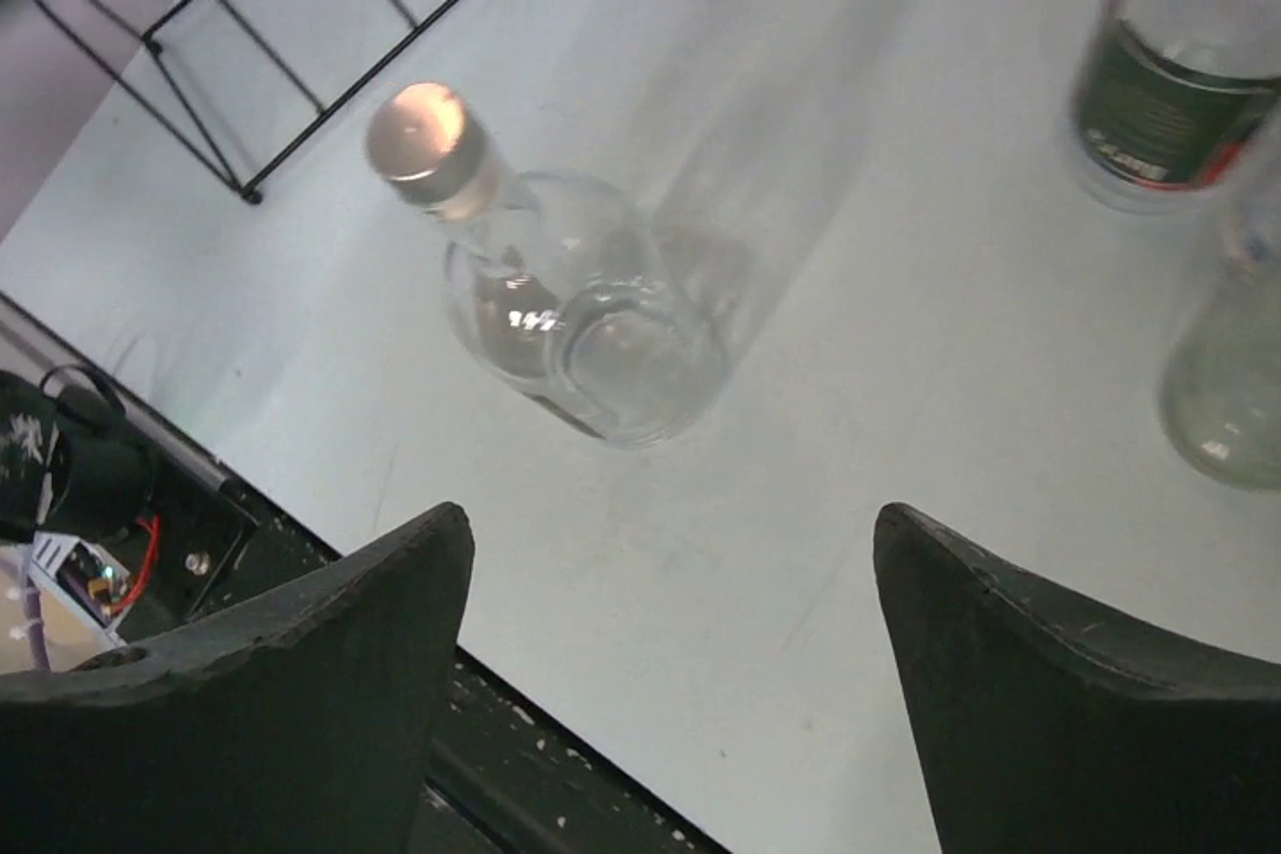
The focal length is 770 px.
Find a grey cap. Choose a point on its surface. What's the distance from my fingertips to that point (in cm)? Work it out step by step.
Where the fingertips would meet: pixel (668, 520), depth ~ 14.9 cm
Grey cap: pixel (427, 137), depth ~ 21.8 cm
Forward = object depth - fingertip depth = 21.8 - 14.9 = 6.9 cm
Right of the fingertips ~ -6.9 cm
Down from the fingertips ~ -10.1 cm
Straight-line distance = sqrt(forward**2 + right**2 + down**2) = sqrt(6.9**2 + (-6.9)**2 + (-10.1)**2) = 14.0 cm
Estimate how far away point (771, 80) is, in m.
0.46
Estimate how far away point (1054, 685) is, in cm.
7.8
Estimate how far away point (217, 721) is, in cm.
7.0
